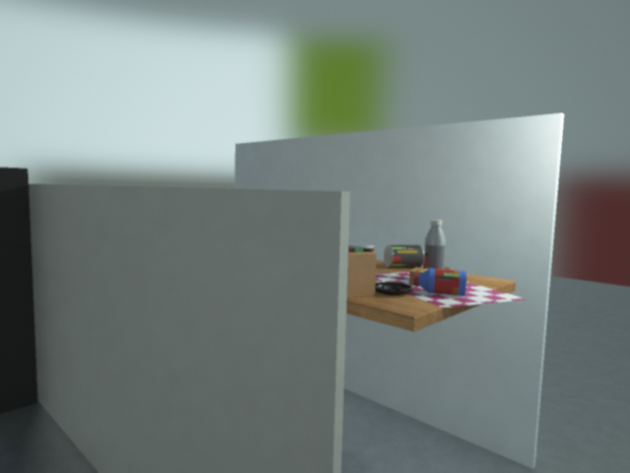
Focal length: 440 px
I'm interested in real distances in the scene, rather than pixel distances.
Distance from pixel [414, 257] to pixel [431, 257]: 18.0 cm
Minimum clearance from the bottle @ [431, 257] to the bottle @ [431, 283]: 10.9 cm
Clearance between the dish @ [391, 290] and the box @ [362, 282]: 0.8 cm
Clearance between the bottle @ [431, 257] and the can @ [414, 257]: 12.7 cm
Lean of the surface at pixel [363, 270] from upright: 0°
